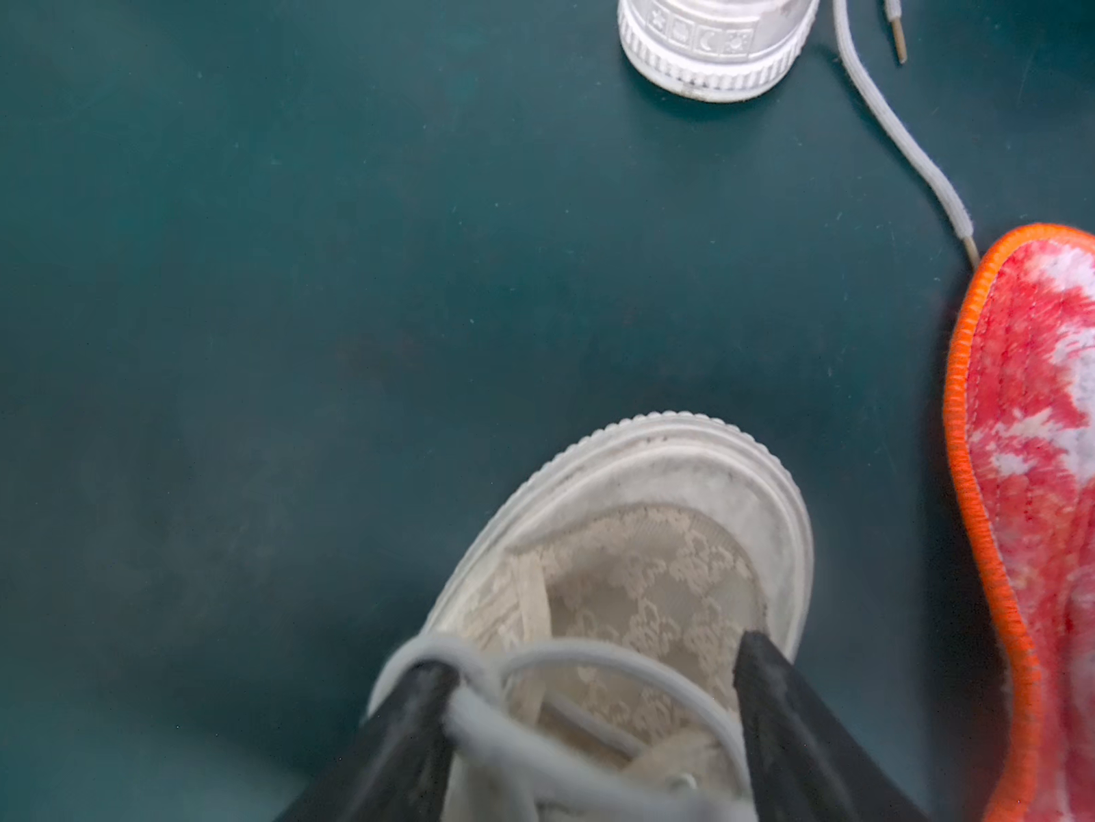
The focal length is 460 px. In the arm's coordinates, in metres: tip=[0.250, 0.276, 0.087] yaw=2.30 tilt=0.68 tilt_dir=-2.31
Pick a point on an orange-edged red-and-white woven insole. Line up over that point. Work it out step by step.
Orange-edged red-and-white woven insole: pixel (1059, 401)
Going straight down, the gripper lands at: (613, 601)
Error right in the image ≈ 0.161 m
Error up in the image ≈ 0.068 m
Image right, in the arm's axes = (cos(yaw), sin(yaw)) = (cos(2.30), sin(2.30)) = (-0.666, 0.746)
Image up, in the arm's axes = (-sin(yaw), cos(yaw)) = (-0.746, -0.666)
Move = error right × image right + error up × image up = 0.161 × (-0.666, 0.746) + 0.068 × (-0.746, -0.666) = (-0.158, 0.075) m
Goal = tip + move = (0.250, 0.276) + (-0.158, 0.075) = (0.092, 0.351) m
Length of the move = √((-0.158)² + 0.075²) = 0.175 m
Lined up before moving (within 0.02 m)? 0.175 ≥ 0.02, so no
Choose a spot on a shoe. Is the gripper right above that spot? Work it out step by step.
Shoe: pixel (712, 49)
Going straight down, the gripper lands at: (613, 601)
Error right in the image ≈ 0.040 m
Error up in the image ≈ 0.193 m
Image right, in the arm's axes = (cos(yaw), sin(yaw)) = (cos(2.30), sin(2.30)) = (-0.666, 0.746)
Image up, in the arm's axes = (-sin(yaw), cos(yaw)) = (-0.746, -0.666)
Move = error right × image right + error up × image up = 0.040 × (-0.666, 0.746) + 0.193 × (-0.746, -0.666) = (-0.171, -0.099) m
Goal = tip + move = (0.250, 0.276) + (-0.171, -0.099) = (0.079, 0.177) m
Length of the move = √((-0.171)² + (-0.099)²) = 0.198 m
Lined up (within 0.02 m)? 0.198 ≥ 0.02, so no
